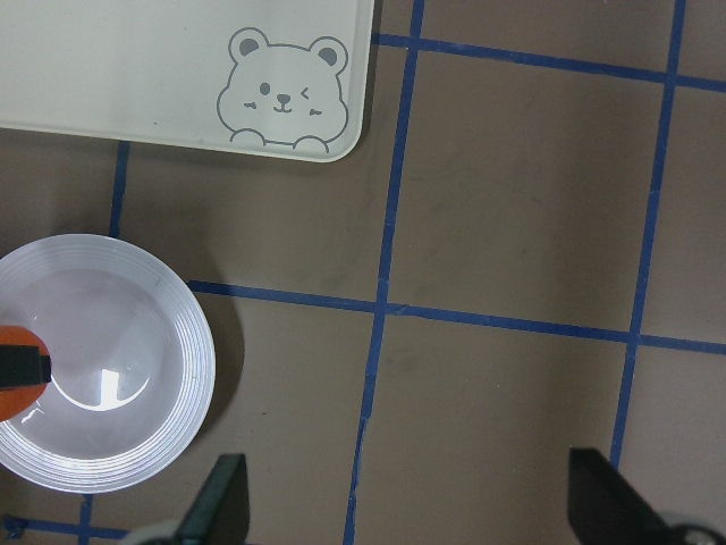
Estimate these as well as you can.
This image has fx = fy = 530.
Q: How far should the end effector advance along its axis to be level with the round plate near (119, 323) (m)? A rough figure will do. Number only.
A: 0.31
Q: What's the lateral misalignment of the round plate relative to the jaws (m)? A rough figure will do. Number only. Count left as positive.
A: 0.23
